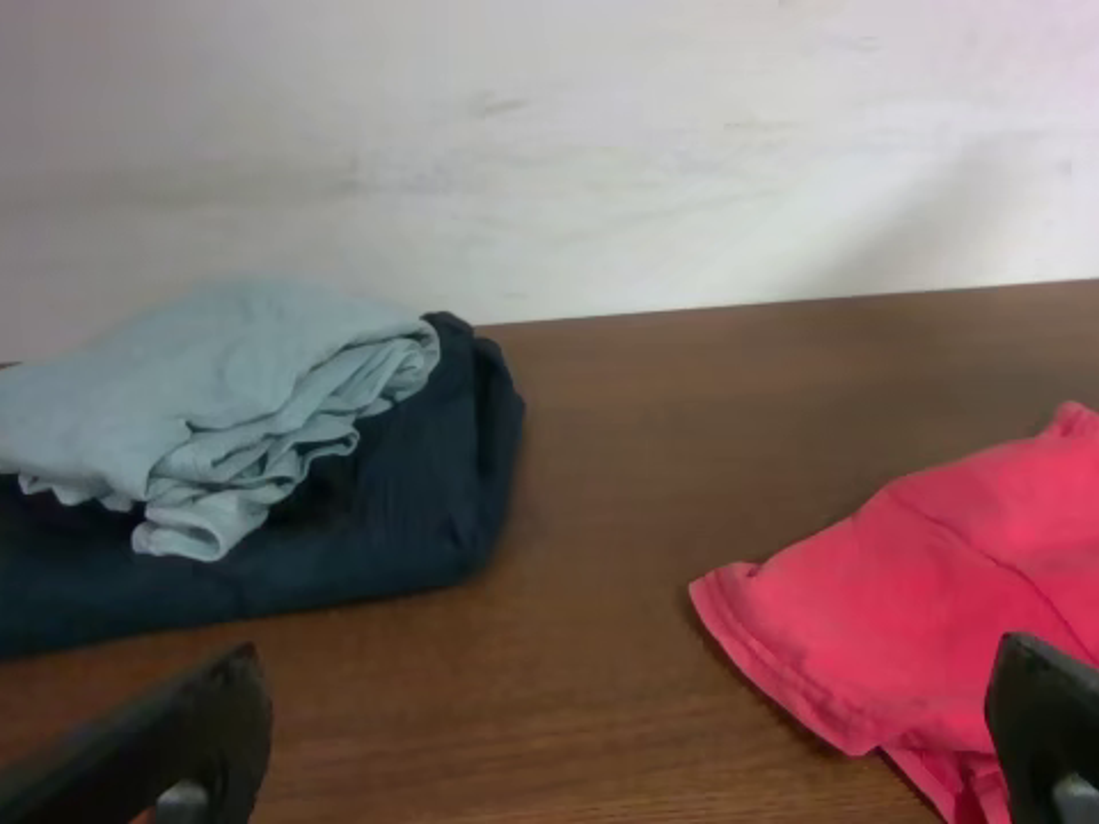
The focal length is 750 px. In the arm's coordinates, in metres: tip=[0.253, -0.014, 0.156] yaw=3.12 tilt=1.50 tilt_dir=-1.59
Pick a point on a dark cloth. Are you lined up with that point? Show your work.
Dark cloth: at (28, 582)
Going straight down, the gripper lands: below the picture
Error right in the picture ≈ -0.263 m
Error up in the picture ≈ 0.167 m
Picture right, in the arm's axes = (cos(yaw), sin(yaw)) = (cos(3.12), sin(3.12)) = (-1.000, 0.022)
Picture up, in the arm's axes = (-sin(yaw), cos(yaw)) = (-0.022, -1.000)
Move = error right × picture right + error up × picture up = -0.263 × (-1.000, 0.022) + 0.167 × (-0.022, -1.000) = (0.259, -0.173) m
New position = tip + move = (0.253, -0.014) + (0.259, -0.173) = (0.512, -0.187) m
Length of the move = √(0.259² + (-0.173)²) = 0.311 m
Lined up (within 0.02 m)? 0.311 ≥ 0.02, so no
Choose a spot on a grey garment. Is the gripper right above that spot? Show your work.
Grey garment: at (182, 420)
Going straight down, the gripper lands: below the picture
Error right in the picture ≈ -0.200 m
Error up in the picture ≈ 0.210 m
Picture right, in the arm's axes = (cos(yaw), sin(yaw)) = (cos(3.12), sin(3.12)) = (-1.000, 0.022)
Picture up, in the arm's axes = (-sin(yaw), cos(yaw)) = (-0.022, -1.000)
Move = error right × picture right + error up × picture up = -0.200 × (-1.000, 0.022) + 0.210 × (-0.022, -1.000) = (0.195, -0.214) m
New position = tip + move = (0.253, -0.014) + (0.195, -0.214) = (0.448, -0.228) m
Length of the move = √(0.195² + (-0.214)²) = 0.290 m
Lined up (within 0.02 m)? 0.290 ≥ 0.02, so no
